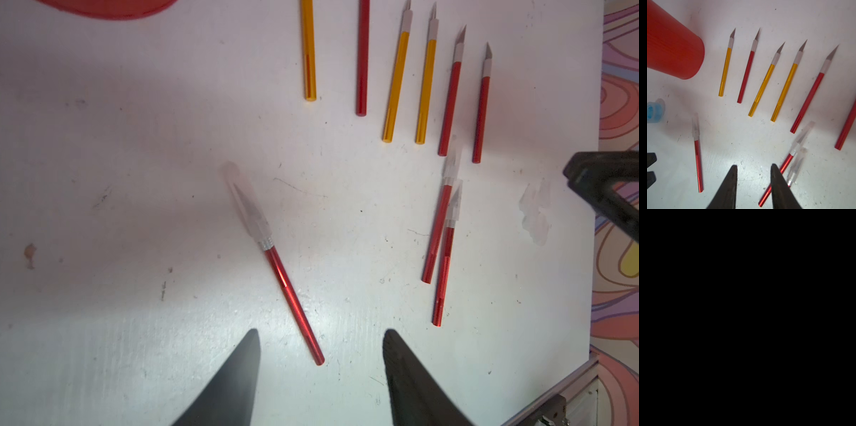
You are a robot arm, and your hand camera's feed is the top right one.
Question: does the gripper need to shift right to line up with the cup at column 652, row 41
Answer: No

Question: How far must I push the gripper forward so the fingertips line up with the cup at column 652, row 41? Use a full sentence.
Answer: The forward offset of the cup at column 652, row 41 from the gripper's fingertips along the gripper's pointing direction is 14.1 cm.

